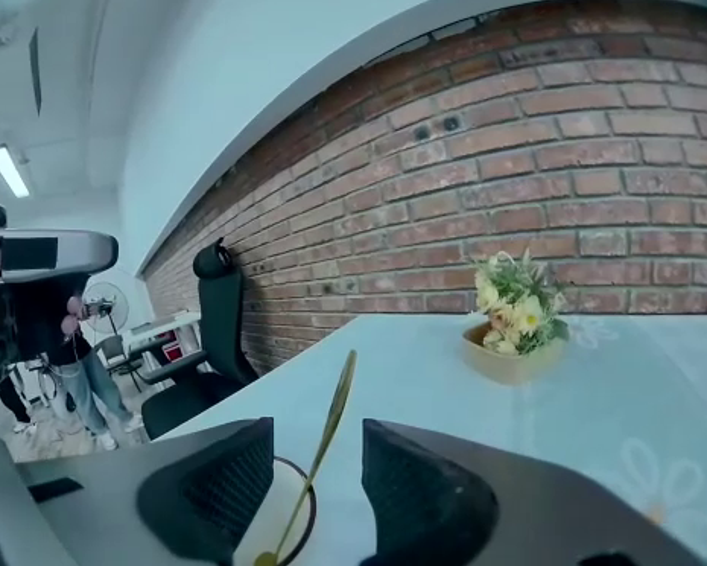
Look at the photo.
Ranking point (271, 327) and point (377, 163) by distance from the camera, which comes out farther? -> Point (271, 327) is more distant.
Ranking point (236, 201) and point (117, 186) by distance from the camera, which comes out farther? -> Point (117, 186) is more distant.
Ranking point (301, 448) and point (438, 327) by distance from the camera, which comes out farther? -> Point (438, 327) is more distant.
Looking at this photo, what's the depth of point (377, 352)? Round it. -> It's 44 cm away.
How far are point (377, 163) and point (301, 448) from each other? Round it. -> Around 63 cm.
